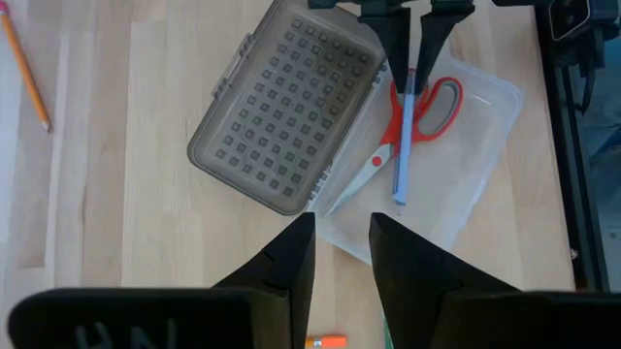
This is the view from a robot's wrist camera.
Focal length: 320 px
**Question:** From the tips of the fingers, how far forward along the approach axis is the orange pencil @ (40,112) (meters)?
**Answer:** I'd say 0.285 meters.

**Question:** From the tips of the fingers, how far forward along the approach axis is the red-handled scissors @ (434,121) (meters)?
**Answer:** I'd say 0.242 meters.

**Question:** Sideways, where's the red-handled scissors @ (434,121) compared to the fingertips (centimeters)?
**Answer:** 11.9 centimeters right to line up with the red-handled scissors @ (434,121).

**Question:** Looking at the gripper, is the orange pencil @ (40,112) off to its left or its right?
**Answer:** Confirmed: left.

